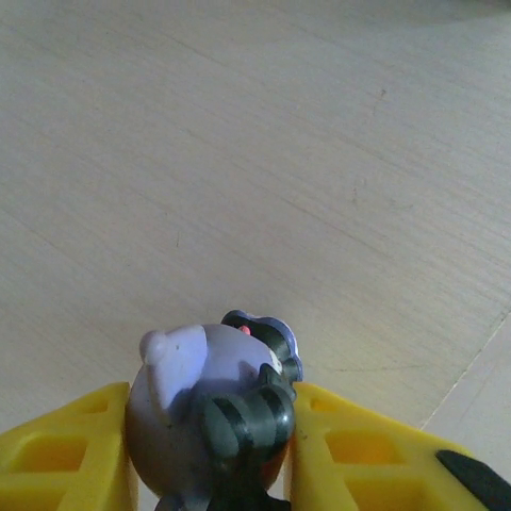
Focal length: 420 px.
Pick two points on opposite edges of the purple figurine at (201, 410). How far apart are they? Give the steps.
Actual size ≈ 3.1 cm
Opposite edges: (127, 410), (293, 410)
Apparent size = 293 − 127 = 166 px
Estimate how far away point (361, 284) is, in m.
0.111
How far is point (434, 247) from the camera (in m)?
0.105
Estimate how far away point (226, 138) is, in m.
0.121
